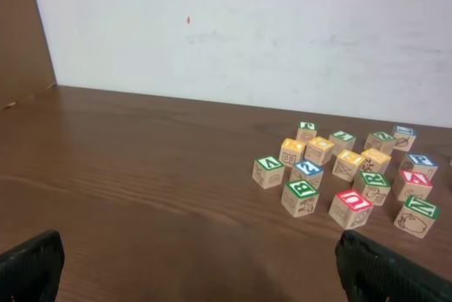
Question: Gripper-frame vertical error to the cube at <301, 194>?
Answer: Down 0.116 m

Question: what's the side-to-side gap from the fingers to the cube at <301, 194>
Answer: Right 0.119 m

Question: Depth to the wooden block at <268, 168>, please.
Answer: About 0.360 m

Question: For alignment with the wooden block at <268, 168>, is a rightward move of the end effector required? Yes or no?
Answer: Yes

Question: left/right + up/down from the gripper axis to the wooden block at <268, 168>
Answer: Right 0.092 m, down 0.110 m

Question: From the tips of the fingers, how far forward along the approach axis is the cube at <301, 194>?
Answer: About 0.193 m

